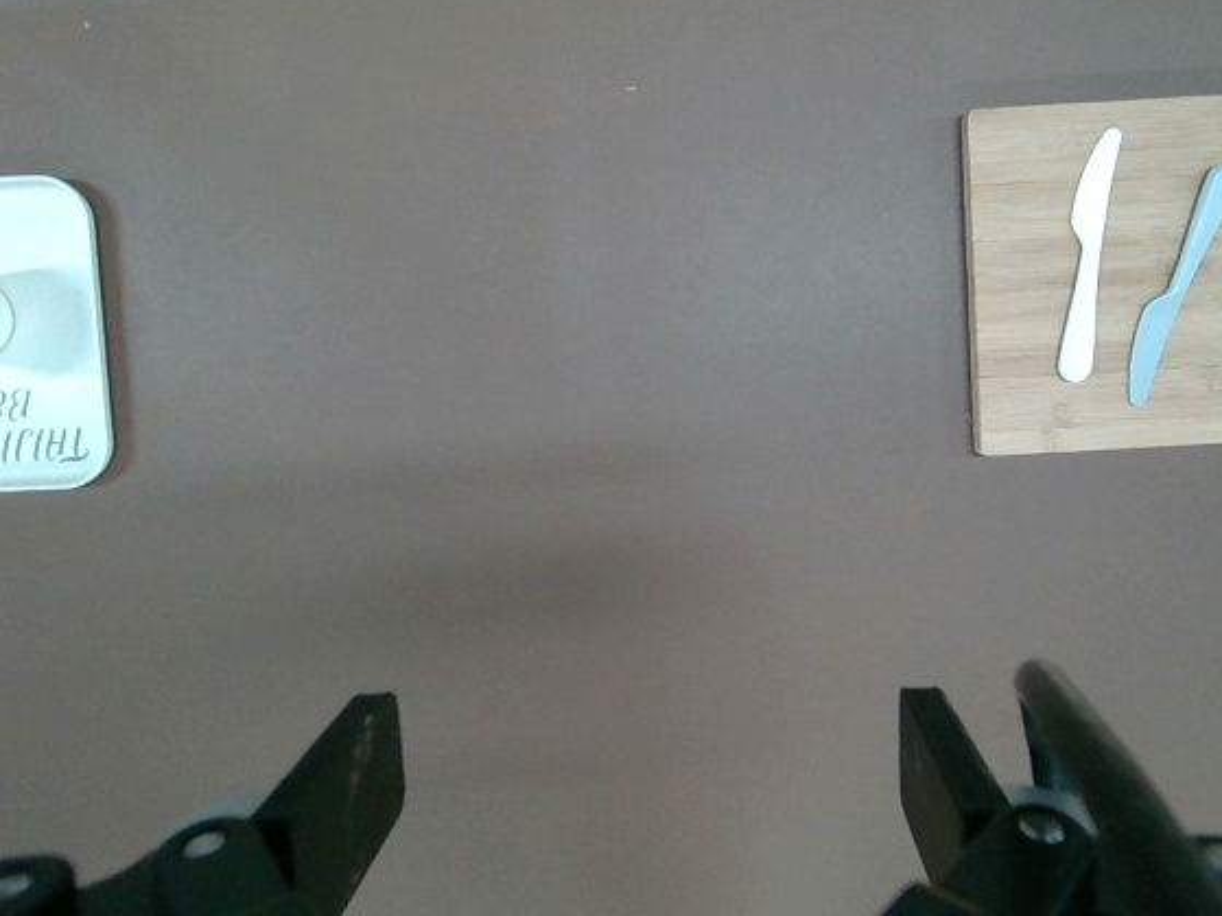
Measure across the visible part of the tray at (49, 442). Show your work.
Real size ~ 22.0 cm
Opposite edges: (57, 180), (57, 488)
Size in the image = 488 - 180 = 308 px
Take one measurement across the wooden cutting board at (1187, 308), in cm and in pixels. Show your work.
Real size ~ 23.6 cm
Opposite edges: (1177, 100), (1195, 442)
Size in the image = sqrt((1195 - 1177)**2 + (442 - 100)**2) = 342 px
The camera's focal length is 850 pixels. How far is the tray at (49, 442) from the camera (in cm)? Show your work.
Depth = focal length * real size / size in the image = 850 * 22.0 / 308 = 60.7 cm
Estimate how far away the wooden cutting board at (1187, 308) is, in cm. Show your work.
Depth = focal length * real size / size in the image = 850 * 23.6 / 342 = 58.7 cm
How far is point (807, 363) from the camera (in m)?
0.60
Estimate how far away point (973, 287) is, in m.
0.58
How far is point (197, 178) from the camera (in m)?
0.59
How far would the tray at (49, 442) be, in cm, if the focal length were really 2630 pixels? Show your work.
Depth = focal length * real size / size in the image = 2630 * 22.0 / 308 = 187.9 cm
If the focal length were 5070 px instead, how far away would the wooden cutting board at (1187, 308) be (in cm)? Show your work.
Depth = focal length * real size / size in the image = 5070 * 23.6 / 342 = 349.9 cm
